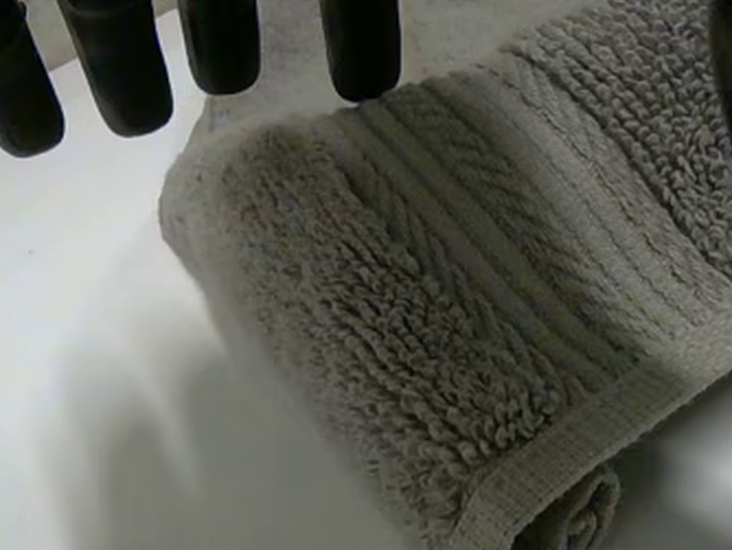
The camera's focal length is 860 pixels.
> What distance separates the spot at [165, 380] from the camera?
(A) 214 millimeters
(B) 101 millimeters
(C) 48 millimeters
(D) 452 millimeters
(A)
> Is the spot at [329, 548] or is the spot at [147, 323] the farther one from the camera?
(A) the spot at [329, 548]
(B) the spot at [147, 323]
(B)
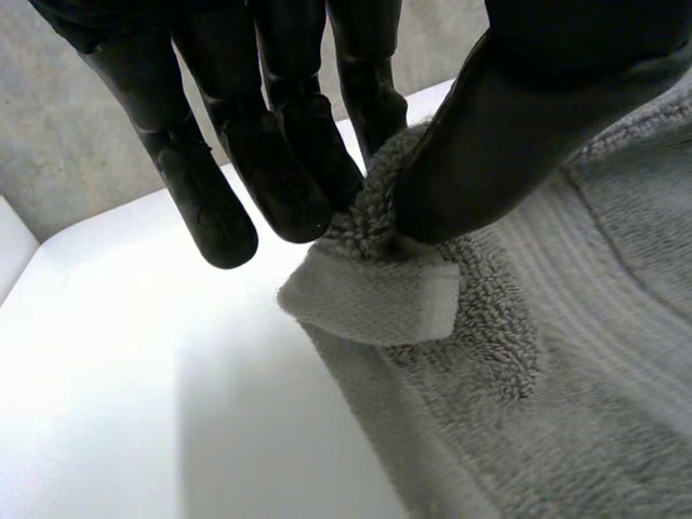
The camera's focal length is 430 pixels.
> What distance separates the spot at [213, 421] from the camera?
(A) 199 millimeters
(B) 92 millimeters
(A)
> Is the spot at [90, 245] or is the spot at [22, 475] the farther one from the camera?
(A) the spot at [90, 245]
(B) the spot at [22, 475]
(A)
